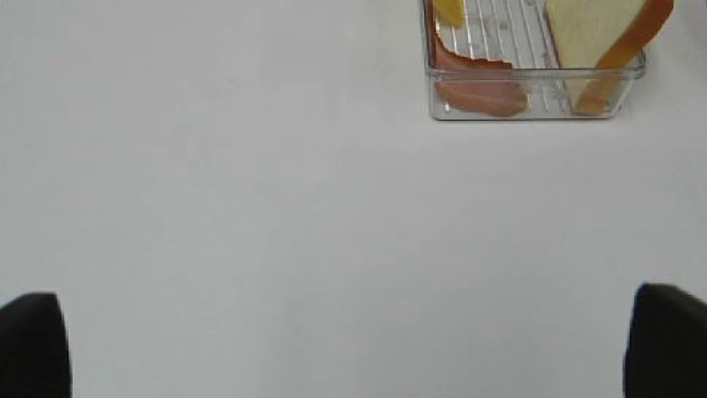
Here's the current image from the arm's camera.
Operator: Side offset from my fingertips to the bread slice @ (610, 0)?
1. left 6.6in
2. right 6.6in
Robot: 2
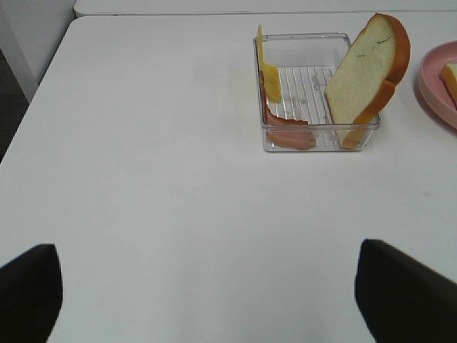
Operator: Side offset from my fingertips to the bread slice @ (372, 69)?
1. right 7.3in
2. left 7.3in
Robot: 1
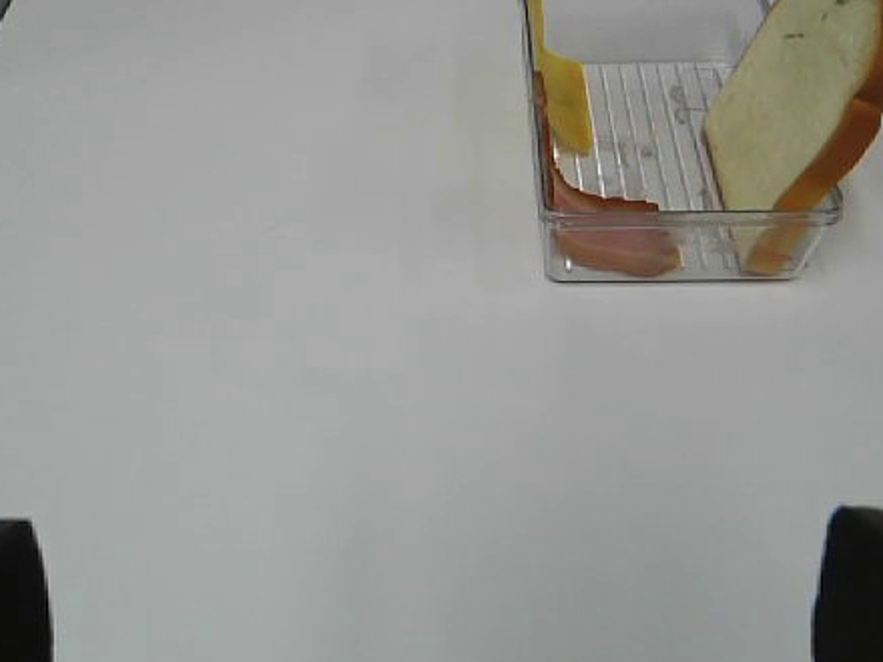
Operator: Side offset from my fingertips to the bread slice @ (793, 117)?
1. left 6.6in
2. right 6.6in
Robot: 2
